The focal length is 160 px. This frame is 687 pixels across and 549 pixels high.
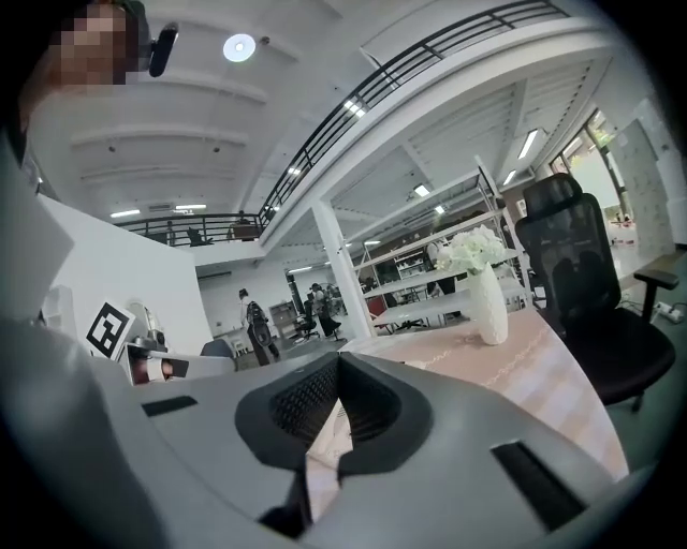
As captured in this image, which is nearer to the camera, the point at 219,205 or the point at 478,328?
the point at 478,328

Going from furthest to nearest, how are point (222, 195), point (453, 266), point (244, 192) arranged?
point (222, 195)
point (244, 192)
point (453, 266)

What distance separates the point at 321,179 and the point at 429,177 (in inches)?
84.23

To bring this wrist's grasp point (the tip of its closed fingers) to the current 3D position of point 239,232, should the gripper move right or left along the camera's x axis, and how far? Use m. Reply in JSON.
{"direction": "left", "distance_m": 2.736}

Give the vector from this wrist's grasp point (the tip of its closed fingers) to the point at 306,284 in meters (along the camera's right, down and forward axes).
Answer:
(-1.180, 0.369, 5.239)

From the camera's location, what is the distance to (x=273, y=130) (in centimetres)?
326.3

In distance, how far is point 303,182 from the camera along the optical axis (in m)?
2.375

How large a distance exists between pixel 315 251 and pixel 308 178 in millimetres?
3039

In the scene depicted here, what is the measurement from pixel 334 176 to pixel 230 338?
4486 millimetres

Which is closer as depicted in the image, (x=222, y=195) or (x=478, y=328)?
(x=478, y=328)

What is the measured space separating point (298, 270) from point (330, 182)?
3.610 m

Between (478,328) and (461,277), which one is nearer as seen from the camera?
(478,328)

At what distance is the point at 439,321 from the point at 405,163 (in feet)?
8.760

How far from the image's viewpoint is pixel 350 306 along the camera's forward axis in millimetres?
2299

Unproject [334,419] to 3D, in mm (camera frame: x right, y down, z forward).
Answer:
(-15, 303, 263)

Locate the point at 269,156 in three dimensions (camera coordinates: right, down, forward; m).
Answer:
(-1.940, -3.143, 3.614)

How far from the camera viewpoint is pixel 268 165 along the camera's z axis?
518.5cm

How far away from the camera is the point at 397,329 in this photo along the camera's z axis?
8.726ft

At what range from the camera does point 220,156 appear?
151.58 inches

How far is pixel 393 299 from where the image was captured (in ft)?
9.363

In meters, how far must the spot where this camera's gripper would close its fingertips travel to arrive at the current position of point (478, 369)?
0.332

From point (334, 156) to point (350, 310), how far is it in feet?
7.070

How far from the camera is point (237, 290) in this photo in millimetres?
4147

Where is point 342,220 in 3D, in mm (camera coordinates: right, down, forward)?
(28, -1326, 4026)

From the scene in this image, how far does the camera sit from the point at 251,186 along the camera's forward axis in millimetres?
4466

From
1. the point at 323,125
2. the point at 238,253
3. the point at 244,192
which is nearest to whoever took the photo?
the point at 323,125

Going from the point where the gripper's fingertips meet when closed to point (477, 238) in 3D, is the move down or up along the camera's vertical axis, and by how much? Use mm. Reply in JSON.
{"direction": "up", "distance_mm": 117}
